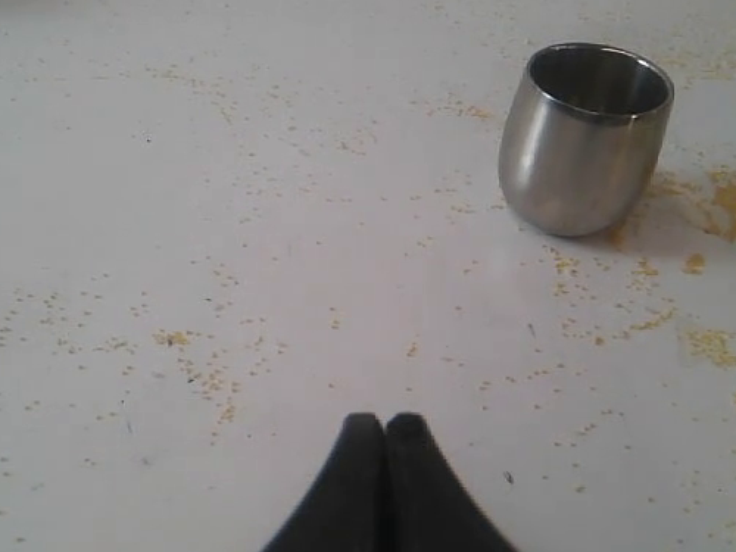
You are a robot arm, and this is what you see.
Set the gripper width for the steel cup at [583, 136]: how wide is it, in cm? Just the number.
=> 7.0
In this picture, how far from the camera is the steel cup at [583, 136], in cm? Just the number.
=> 31.2
